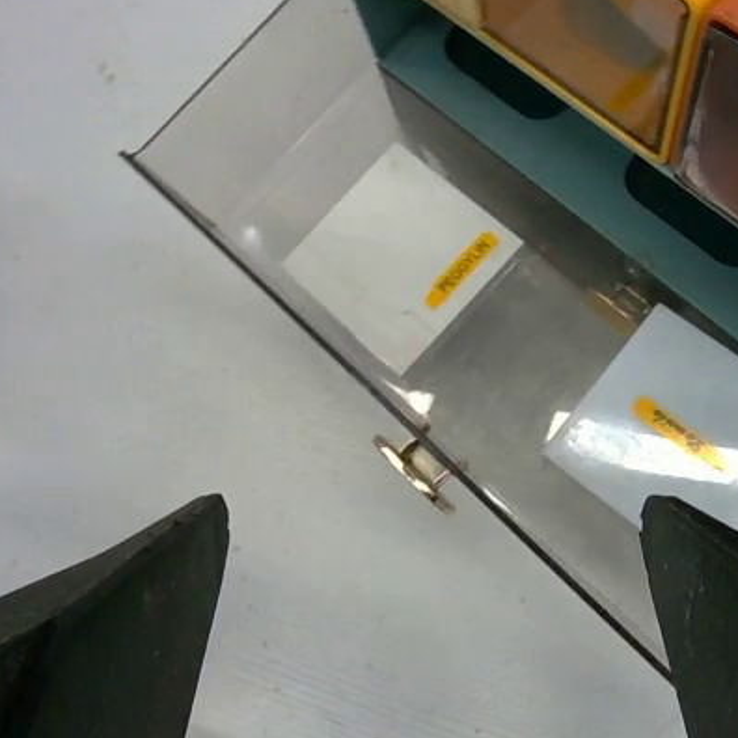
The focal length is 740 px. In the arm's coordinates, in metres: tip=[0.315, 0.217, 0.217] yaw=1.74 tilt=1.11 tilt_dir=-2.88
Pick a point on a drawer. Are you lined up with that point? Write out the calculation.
Drawer: at (565, 386)
Where the gripper would land if lowered vertically: (519, 561)
Gap right in the picture ≈ 0.027 m
Gap up in the picture ≈ 0.089 m
Picture right, in the arm's axes = (cos(yaw), sin(yaw)) = (cos(1.74), sin(1.74)) = (-0.168, 0.986)
Picture up, in the arm's axes = (-sin(yaw), cos(yaw)) = (-0.986, -0.168)
Move = gap right · picture right + gap up · picture up = 0.027 · (-0.168, 0.986) + 0.089 · (-0.986, -0.168) = (-0.092, 0.012) m
Target = tip + move = (0.315, 0.217) + (-0.092, 0.012) = (0.223, 0.229) m
Length of the move = √((-0.092)² + 0.012²) = 0.093 m
Lined up (within 0.02 m)? 0.093 ≥ 0.02, so no
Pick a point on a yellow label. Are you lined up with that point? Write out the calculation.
Yellow label: at (464, 265)
Where the gripper would land if lowered vertically: (519, 561)
Gap right in the picture ≈ -0.011 m
Gap up in the picture ≈ 0.114 m
Picture right, in the arm's axes = (cos(yaw), sin(yaw)) = (cos(1.74), sin(1.74)) = (-0.168, 0.986)
Picture up, in the arm's axes = (-sin(yaw), cos(yaw)) = (-0.986, -0.168)
Move = gap right · picture right + gap up · picture up = -0.011 · (-0.168, 0.986) + 0.114 · (-0.986, -0.168) = (-0.111, -0.030) m
Target = tip + move = (0.315, 0.217) + (-0.111, -0.030) = (0.204, 0.187) m
Length of the move = √((-0.111)² + (-0.030)²) = 0.115 m
Lined up (within 0.02 m)? 0.115 ≥ 0.02, so no
